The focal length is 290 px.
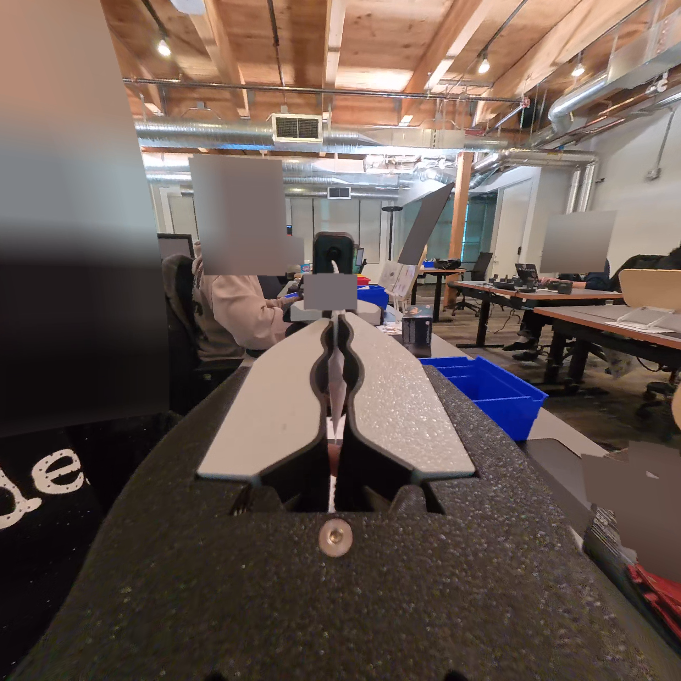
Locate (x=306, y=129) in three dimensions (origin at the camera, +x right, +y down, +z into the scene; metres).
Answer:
(-0.471, -2.960, 4.018)

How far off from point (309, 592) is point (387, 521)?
17 mm

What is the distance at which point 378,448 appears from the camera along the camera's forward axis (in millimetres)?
68

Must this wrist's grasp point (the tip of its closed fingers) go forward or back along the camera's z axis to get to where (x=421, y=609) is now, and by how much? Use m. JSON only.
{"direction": "back", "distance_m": 0.102}

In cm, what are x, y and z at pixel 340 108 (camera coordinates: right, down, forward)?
(-0.3, -365.0, 449.3)

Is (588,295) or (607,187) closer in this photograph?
(588,295)

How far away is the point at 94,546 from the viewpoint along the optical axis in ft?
0.17

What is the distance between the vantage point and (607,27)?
2675 mm

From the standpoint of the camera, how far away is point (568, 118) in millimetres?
3635

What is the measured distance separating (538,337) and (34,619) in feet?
10.27

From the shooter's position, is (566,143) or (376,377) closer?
(376,377)

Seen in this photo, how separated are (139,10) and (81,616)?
4.93 m

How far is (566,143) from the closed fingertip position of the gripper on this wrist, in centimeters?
661.0

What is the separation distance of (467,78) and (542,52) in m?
0.98

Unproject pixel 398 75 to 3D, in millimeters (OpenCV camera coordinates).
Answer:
(816, -3704, 3997)

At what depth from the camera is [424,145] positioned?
14.303ft

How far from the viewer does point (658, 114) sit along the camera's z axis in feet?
12.40

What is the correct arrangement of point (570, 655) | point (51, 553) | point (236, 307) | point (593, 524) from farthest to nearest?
point (236, 307) → point (593, 524) → point (51, 553) → point (570, 655)

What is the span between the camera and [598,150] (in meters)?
4.55

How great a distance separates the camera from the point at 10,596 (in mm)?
235

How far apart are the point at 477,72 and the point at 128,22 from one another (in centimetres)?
423.1

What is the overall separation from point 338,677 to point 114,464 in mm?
418

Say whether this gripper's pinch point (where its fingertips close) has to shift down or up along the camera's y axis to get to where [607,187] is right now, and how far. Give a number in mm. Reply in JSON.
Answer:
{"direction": "up", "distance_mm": 2377}

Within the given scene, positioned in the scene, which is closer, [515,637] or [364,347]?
[515,637]

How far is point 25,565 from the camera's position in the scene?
0.25m

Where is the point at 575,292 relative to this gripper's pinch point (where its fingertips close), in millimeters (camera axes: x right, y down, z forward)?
(1831, -364, 2078)

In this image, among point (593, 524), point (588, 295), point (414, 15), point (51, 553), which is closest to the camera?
point (51, 553)
